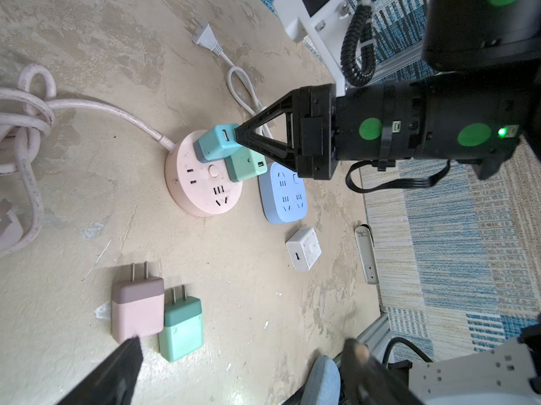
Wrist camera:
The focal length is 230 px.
Out of the spot at <197, 352> and the spot at <403, 235>, closest to the camera is the spot at <197, 352>.
Out of the spot at <373, 297> and the spot at <219, 288>, closest to the camera is the spot at <219, 288>.
Out of the spot at <452, 287> and the spot at <305, 148>, closest to the camera is the spot at <305, 148>.
In camera coordinates, the spot at <61, 359> has a depth of 0.16 metres.
In the real scene, the spot at <61, 359> and the spot at <403, 235> are separated by 0.82 metres, point to point.
A straight line from the spot at <305, 148> to the spot at <219, 288> would be 0.21 metres long.
Between the spot at <373, 297> and the spot at <197, 352>, the distance is 0.59 metres.
